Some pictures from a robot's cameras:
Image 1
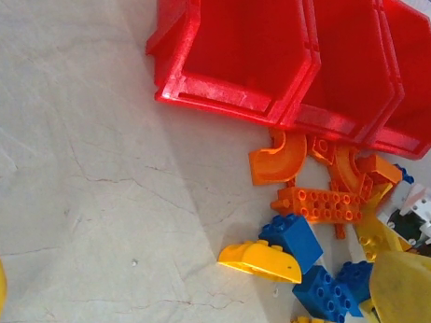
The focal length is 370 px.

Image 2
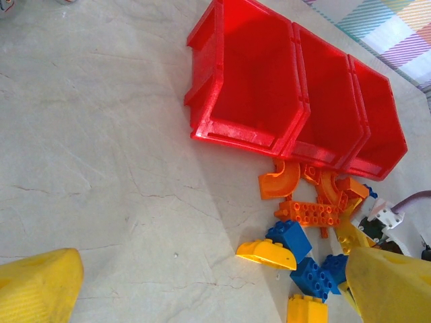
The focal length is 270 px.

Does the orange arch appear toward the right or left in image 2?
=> right
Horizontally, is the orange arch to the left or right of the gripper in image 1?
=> right
